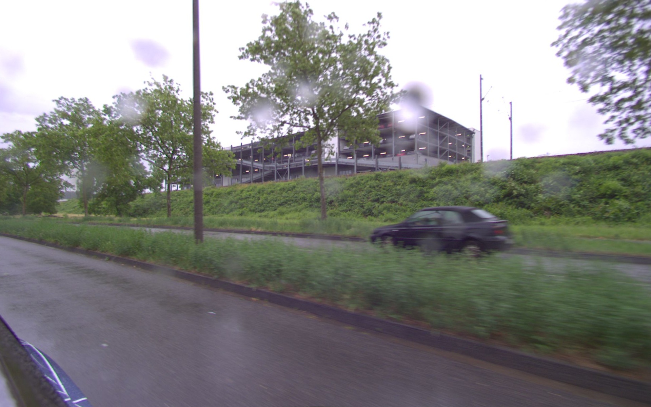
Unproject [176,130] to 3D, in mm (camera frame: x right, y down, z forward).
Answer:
(-10584, -5156, 24859)

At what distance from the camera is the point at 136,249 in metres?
9.23

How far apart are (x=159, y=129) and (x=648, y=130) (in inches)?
1142

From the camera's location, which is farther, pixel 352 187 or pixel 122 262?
pixel 352 187

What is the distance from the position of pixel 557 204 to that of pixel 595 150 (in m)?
8.26

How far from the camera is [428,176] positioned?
32.4m

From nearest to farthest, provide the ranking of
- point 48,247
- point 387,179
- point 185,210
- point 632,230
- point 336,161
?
point 48,247, point 632,230, point 387,179, point 185,210, point 336,161

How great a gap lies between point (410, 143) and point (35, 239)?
220 ft

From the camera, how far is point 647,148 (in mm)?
23221

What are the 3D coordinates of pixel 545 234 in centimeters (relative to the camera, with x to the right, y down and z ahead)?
(524, 73, 788)

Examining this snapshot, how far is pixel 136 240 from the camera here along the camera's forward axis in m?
9.74

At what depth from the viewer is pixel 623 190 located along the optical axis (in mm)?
21161

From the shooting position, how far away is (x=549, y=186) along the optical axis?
2445cm

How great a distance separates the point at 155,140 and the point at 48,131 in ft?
38.1

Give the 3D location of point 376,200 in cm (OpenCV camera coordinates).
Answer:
(564, -15, 3434)

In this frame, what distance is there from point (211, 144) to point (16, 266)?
2052 centimetres

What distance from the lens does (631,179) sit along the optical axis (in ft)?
71.8

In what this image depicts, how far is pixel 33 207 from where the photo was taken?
247ft

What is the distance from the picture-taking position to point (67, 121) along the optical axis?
3699 centimetres

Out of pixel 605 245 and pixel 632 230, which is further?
pixel 632 230

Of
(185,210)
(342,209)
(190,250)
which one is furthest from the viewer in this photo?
(185,210)

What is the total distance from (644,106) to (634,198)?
13.9 m

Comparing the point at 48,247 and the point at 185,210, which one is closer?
the point at 48,247
